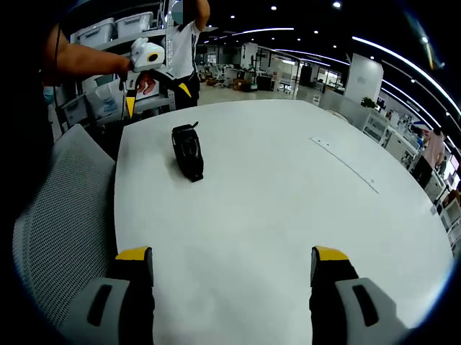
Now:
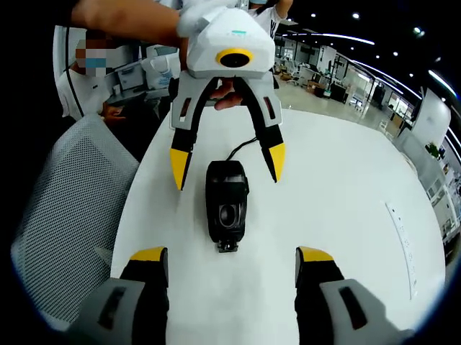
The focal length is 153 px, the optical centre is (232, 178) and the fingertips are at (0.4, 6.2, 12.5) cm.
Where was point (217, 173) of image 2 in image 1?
[178, 128]
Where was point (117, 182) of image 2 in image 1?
[102, 183]
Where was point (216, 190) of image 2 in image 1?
[181, 136]
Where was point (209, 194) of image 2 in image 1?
[178, 141]
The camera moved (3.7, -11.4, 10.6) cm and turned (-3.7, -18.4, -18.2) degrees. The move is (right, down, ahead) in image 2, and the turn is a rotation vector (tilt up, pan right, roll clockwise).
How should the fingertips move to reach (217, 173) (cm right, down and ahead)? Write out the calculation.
Match in image 1: (178, 128)
Lens distortion: too large to triangulate
Depth by eye ≈ 16.2 cm
Right of the camera = (x - centre x) × depth / focal length = (217 - 232) × 16.2 / 153 = -1.6 cm
Down from the camera = (y - centre y) × depth / focal length = (173 - 178) × 16.2 / 153 = -0.5 cm
Offset = (right, down, depth) - fingertips = (-1.6, -0.5, 16.2) - (0.4, 6.2, 12.5) = (-2.0, -6.7, 3.7) cm
Between the fingers? no
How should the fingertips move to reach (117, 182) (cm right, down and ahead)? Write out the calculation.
Match in image 1: (102, 183)
Lens distortion: too large to triangulate
Depth by eye ≈ 23.6 cm
Right of the camera ≈ -22.4 cm
Down from the camera ≈ 0.8 cm
Offset = (right, down, depth) - fingertips = (-22.4, 0.8, 23.6) - (0.4, 6.2, 12.5) = (-22.8, -5.4, 11.1) cm
Between the fingers? no
